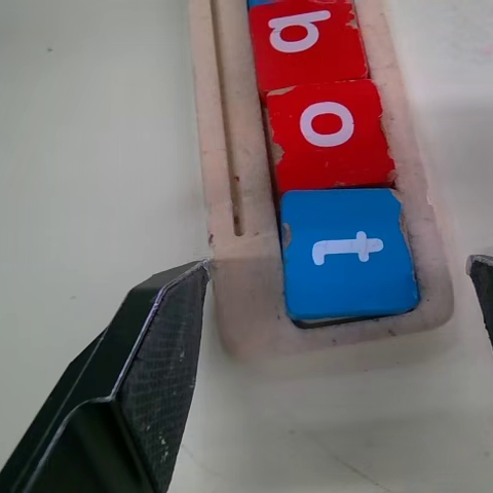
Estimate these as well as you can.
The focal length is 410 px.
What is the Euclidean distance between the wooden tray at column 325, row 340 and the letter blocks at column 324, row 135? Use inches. About 2 in
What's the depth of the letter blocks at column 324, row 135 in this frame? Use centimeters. About 11 cm
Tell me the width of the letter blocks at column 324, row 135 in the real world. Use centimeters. About 3 cm
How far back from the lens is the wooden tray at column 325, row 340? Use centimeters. About 10 cm
